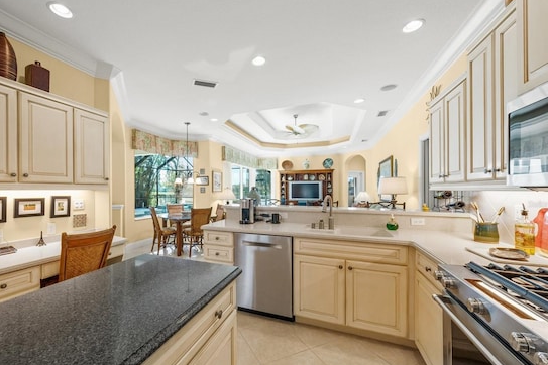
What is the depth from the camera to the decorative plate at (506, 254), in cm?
149.1
